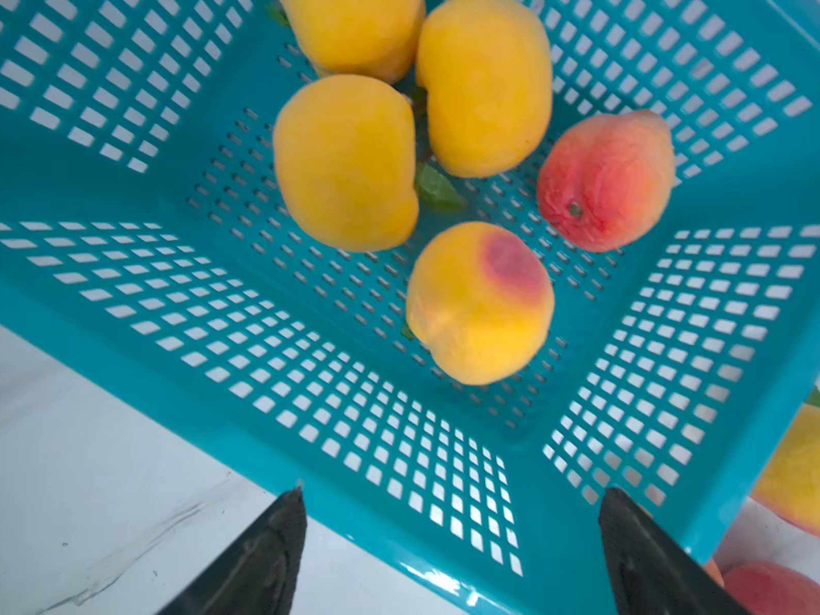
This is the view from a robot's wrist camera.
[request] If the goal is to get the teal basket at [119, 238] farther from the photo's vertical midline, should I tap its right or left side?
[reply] Right.
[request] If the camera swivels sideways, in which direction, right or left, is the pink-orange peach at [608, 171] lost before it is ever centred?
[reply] Left.
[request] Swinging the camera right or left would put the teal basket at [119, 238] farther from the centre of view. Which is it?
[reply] Right.
